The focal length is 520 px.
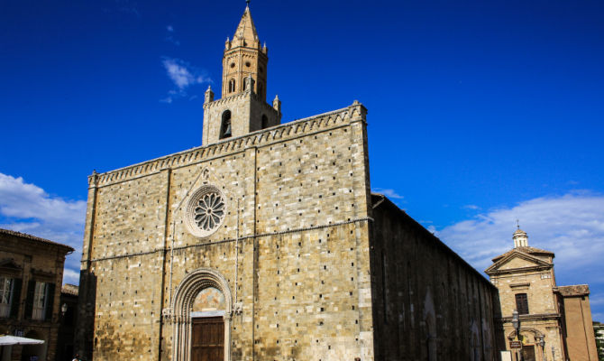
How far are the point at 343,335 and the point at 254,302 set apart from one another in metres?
3.86

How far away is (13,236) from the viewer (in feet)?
77.0

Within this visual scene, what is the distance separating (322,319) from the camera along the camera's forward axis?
1847 cm

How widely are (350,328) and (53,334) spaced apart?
1511 centimetres

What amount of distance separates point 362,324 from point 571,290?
3544cm

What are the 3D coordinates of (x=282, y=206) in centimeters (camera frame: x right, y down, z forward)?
(-76, 101, 2066)

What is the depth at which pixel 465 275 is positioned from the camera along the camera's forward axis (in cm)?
3650

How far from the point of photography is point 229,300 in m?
20.8

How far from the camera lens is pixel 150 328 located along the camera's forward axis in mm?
22516

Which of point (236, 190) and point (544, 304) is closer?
point (236, 190)

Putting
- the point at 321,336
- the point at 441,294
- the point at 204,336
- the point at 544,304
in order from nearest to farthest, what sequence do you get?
the point at 321,336 → the point at 204,336 → the point at 441,294 → the point at 544,304

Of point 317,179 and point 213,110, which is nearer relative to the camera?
point 317,179

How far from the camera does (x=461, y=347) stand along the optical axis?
101 feet

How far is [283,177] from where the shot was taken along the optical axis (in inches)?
830

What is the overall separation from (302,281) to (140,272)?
8.67m

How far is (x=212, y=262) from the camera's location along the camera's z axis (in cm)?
2183

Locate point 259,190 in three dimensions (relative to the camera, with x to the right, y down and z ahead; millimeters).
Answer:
(-1756, 425, 21484)

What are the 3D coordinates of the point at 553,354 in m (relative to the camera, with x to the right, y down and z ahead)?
(19.24, 13.25, 40.00)

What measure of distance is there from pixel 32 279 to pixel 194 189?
8668mm

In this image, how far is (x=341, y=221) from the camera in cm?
1912

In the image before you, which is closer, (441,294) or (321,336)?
(321,336)

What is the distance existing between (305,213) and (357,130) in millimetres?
3728

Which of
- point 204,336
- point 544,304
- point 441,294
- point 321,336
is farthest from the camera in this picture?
point 544,304
